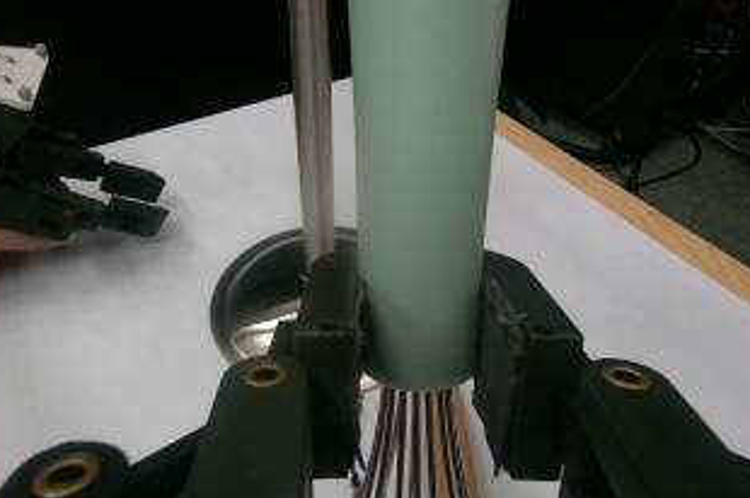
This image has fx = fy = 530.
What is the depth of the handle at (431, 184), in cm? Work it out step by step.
Physical size ≈ 2.1 cm
Edge pixels: (356, 184), (487, 184)
Apparent size = 487 - 356 = 131 px
Depth = focal length × physical size / apparent size = 530 × 2.1 / 131 = 8.5 cm
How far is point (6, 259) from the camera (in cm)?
37.4
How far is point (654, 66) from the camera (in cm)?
134.5
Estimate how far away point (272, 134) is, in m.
0.496
